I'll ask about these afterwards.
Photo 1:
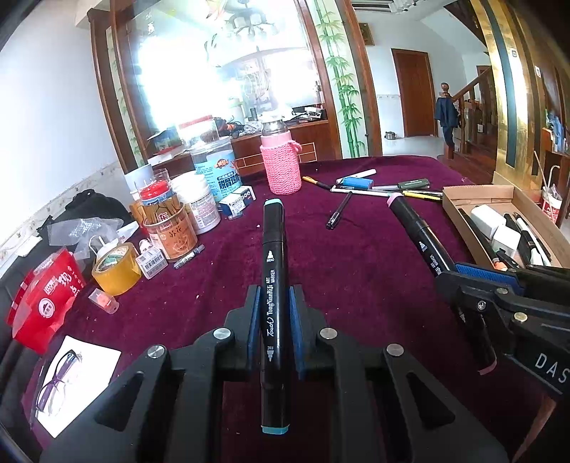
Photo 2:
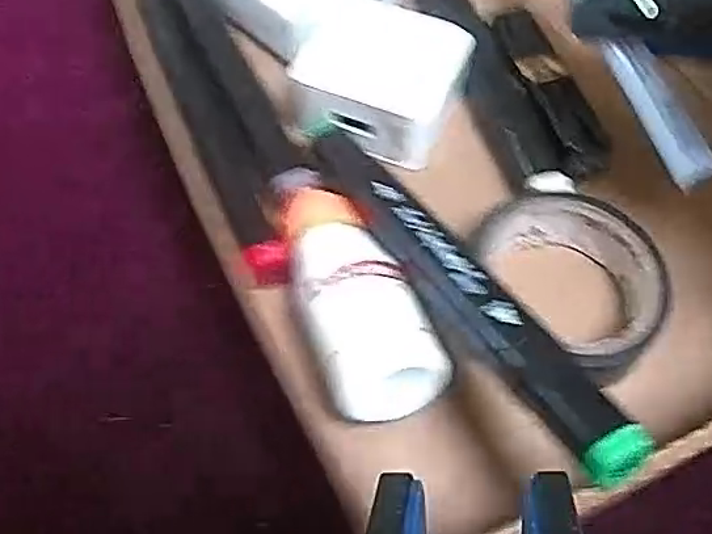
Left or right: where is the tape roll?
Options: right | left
right

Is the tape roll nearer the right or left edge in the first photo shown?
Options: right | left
left

